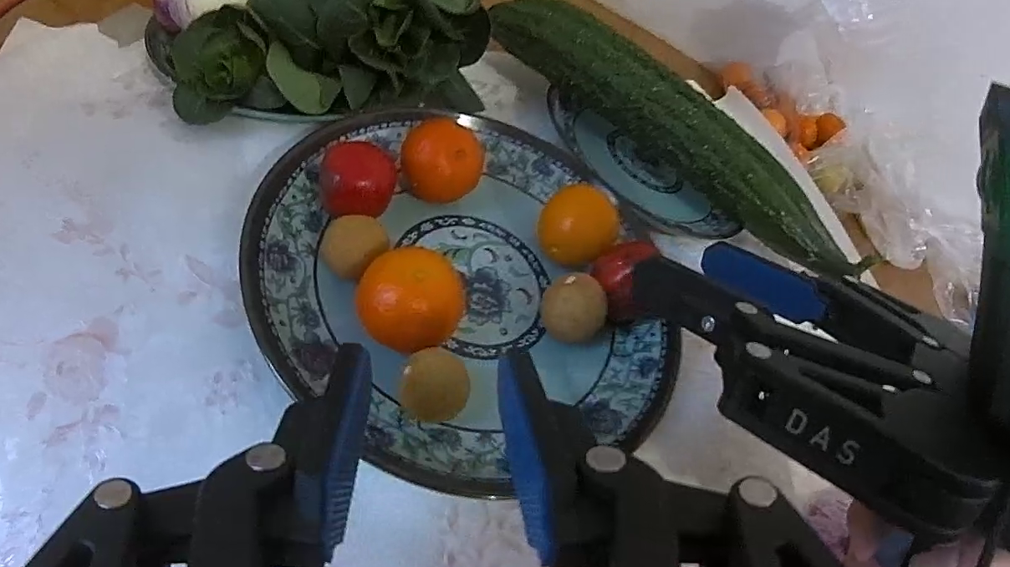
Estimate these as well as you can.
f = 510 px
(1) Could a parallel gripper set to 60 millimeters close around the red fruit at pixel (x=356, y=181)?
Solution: yes
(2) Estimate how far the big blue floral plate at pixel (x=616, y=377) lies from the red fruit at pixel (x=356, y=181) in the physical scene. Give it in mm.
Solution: 123
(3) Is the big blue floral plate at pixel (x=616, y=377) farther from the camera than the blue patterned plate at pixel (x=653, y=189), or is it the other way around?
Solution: blue patterned plate
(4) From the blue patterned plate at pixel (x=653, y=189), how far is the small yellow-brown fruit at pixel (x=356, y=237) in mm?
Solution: 189
